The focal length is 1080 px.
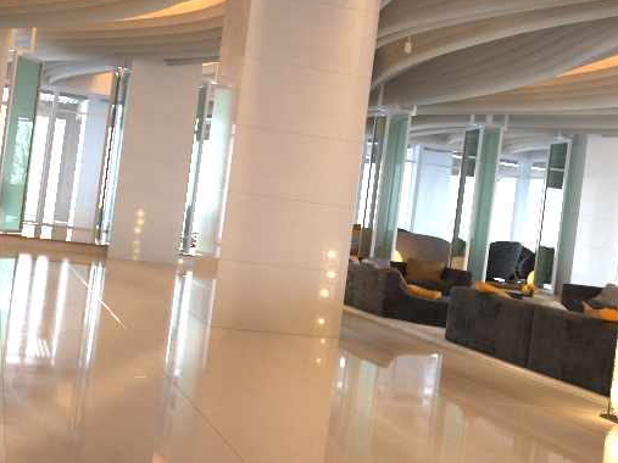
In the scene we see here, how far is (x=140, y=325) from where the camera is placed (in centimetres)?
936

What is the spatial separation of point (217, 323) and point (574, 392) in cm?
334

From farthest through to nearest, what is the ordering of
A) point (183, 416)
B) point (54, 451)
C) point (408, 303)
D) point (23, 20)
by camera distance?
point (23, 20)
point (408, 303)
point (183, 416)
point (54, 451)

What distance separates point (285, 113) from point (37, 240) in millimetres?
10220

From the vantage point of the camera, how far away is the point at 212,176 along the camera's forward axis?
10.7 metres

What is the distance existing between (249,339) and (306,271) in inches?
44.4

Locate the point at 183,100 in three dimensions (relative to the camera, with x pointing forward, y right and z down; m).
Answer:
(19.42, -2.25, -2.35)

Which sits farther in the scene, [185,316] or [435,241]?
[435,241]

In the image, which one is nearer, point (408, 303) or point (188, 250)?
point (408, 303)

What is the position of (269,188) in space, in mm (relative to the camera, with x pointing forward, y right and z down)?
(10063, -362, -404)

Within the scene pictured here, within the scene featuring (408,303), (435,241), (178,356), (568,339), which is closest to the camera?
(178,356)

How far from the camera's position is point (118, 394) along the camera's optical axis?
5993mm

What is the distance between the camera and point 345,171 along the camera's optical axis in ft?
33.7

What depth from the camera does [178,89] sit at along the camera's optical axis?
1938 centimetres

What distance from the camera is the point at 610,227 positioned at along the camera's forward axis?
72.0ft

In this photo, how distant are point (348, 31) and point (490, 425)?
4.92 metres

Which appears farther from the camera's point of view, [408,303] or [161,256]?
[161,256]

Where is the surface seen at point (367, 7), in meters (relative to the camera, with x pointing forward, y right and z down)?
(10.25, 0.56, -2.13)

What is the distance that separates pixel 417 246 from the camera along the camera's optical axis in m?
23.9

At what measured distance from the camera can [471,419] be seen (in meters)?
6.55

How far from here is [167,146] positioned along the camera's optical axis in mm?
19371

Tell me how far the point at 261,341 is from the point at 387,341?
1.73 m

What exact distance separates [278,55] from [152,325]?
2.74 m
